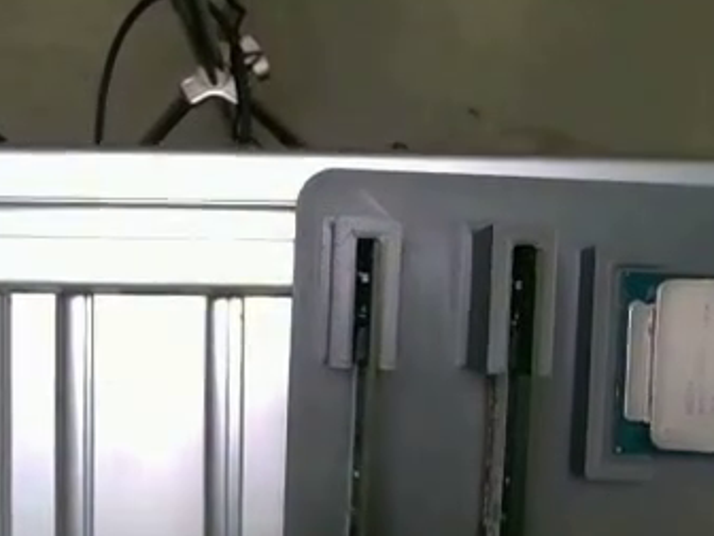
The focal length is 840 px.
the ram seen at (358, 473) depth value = 203 mm.
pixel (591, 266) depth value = 212 mm.
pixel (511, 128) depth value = 1106 mm.
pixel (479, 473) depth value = 212 mm.
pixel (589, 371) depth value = 208 mm.
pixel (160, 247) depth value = 218 mm.
